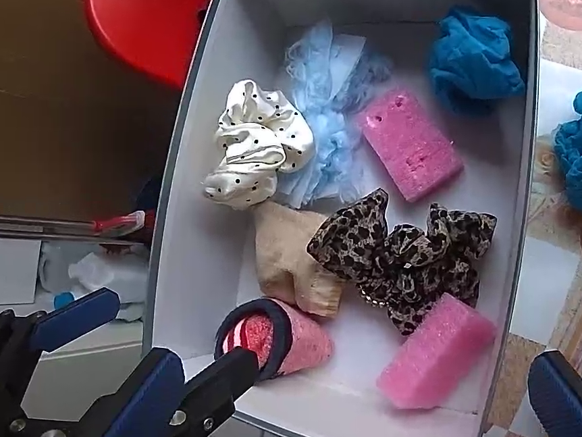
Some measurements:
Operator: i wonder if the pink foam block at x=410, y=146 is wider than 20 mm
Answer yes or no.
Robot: Yes.
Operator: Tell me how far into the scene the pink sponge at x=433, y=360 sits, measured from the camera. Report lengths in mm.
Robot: 221 mm.
